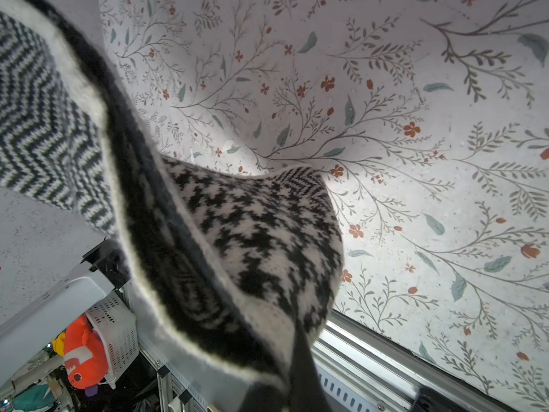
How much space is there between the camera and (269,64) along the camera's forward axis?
0.306 m

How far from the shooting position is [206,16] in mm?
350

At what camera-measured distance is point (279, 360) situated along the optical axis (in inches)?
2.80

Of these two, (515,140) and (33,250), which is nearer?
(515,140)

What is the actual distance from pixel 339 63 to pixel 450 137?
0.137 meters

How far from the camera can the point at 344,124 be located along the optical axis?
26.5cm

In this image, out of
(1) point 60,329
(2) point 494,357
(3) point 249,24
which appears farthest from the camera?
(1) point 60,329

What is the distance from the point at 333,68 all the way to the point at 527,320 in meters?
0.306

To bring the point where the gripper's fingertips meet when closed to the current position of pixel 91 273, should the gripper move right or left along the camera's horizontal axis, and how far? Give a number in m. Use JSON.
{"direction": "left", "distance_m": 0.306}

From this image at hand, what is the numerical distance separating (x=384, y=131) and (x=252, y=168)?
19.7cm

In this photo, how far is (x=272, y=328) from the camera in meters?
0.079

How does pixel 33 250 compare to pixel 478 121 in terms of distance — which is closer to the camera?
pixel 478 121

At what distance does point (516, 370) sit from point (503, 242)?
0.414ft

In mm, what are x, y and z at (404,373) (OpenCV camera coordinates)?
(167, 200, 290)

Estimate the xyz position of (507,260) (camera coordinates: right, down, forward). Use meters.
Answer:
(0.219, 0.047, 0.205)

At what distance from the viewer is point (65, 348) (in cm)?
74.6

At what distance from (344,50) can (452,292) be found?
270mm

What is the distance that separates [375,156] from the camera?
0.831 feet

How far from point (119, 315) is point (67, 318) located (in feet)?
1.645

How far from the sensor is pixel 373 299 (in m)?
0.294

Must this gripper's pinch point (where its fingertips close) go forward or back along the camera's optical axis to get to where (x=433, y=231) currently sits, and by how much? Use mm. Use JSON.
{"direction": "forward", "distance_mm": 141}

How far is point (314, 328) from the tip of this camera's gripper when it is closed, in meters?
0.014

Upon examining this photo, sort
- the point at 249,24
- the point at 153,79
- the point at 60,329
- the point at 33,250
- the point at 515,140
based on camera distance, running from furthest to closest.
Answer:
the point at 33,250 → the point at 153,79 → the point at 60,329 → the point at 249,24 → the point at 515,140

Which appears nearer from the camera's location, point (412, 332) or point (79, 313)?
point (412, 332)

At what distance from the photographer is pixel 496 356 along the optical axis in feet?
0.747

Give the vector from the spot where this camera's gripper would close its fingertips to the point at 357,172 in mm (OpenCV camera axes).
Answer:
(94, -86, 173)

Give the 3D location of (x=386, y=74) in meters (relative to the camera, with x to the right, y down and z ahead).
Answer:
(0.116, -0.126, 0.230)
